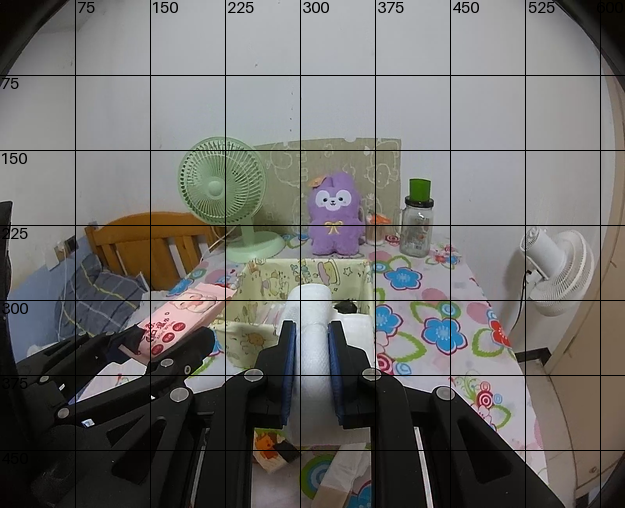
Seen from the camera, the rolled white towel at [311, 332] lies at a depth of 0.110 metres.
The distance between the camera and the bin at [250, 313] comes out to 0.373 metres.
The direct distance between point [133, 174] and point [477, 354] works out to 1.195 metres.
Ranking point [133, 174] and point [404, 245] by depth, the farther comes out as point [133, 174].
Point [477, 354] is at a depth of 0.289 metres.
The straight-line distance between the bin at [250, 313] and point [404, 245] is 0.400 metres.
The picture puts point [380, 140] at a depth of 0.574 metres.
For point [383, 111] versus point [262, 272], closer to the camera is point [262, 272].
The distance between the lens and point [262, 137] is 0.623 metres.
